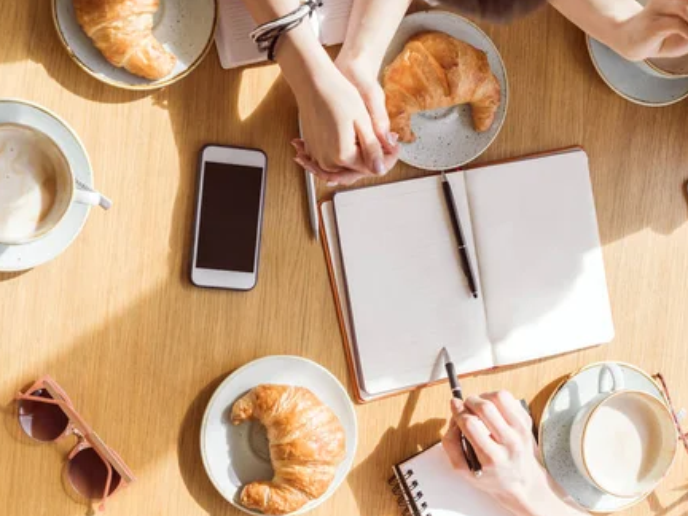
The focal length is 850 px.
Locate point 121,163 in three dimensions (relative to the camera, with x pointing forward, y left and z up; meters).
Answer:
(1.12, 0.29, 0.12)

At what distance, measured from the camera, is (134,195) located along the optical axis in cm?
112

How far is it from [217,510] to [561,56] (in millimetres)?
795

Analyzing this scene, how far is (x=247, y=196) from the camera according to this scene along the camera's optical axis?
113cm

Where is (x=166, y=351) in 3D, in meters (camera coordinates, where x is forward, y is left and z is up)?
(1.13, 0.23, -0.12)

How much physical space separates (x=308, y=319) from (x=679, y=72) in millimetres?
627

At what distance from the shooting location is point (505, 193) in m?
1.18

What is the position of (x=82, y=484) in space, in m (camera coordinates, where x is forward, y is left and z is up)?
(1.10, 0.34, -0.29)

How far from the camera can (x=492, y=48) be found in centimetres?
117

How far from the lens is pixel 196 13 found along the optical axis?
110 centimetres

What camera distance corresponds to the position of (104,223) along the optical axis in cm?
111

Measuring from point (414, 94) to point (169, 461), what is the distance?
58 cm

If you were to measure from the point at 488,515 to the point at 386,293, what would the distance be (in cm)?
35

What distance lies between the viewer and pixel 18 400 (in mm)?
1093

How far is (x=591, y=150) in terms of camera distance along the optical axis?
3.99 ft

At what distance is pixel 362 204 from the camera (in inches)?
45.5

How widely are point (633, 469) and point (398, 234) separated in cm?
47

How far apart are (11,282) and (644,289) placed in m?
0.88
